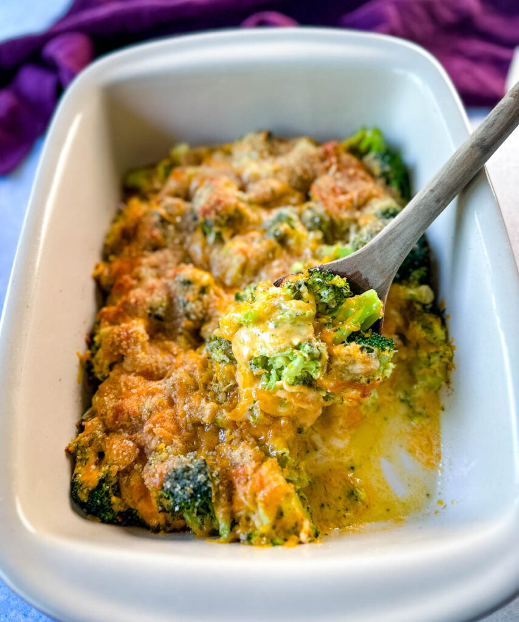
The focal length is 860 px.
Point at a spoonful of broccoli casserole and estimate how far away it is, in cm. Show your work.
Position in the image: (303, 346)
Edges: (215, 359), (391, 339)
Span in pixels = sqrt((391 - 215)**2 + (359 - 339)**2) = 177 px
Physical span ~ 8.3 cm
Depth = focal length * physical span / span in pixels = 860 * 8.3 / 177 = 40.3 cm
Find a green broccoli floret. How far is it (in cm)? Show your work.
Position in the image: (189, 492)
Edges: (178, 455), (202, 533)
Span in pixels = sqrt((202 - 178)**2 + (533 - 455)**2) = 82 px
Physical span ~ 3.7 cm
Depth = focal length * physical span / span in pixels = 860 * 3.7 / 82 = 38.8 cm
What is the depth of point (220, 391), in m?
0.420
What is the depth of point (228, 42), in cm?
53.1
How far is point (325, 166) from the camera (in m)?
0.526
